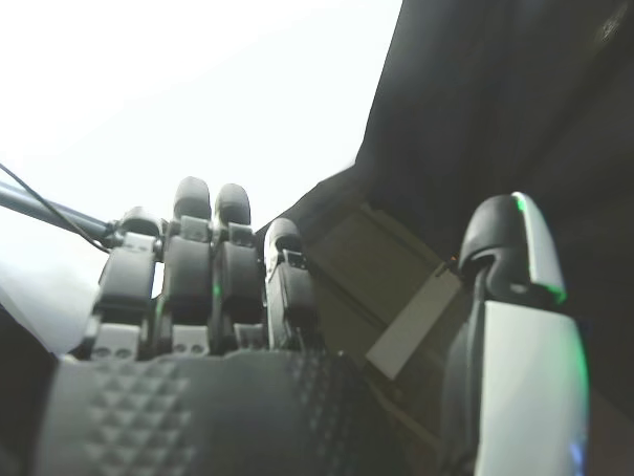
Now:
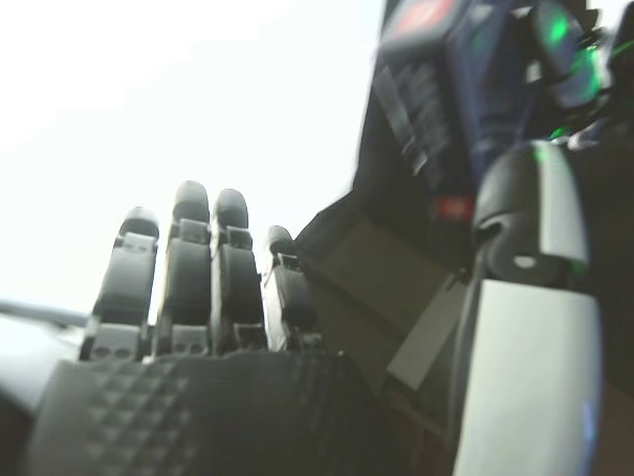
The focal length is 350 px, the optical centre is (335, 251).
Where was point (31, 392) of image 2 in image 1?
[24, 303]
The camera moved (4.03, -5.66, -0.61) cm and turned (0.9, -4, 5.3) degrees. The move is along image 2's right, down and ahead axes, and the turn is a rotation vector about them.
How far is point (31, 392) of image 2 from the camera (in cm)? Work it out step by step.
Match in image 1: (24, 303)
Lens distortion: too large to triangulate
Depth ≈ 30.2 cm
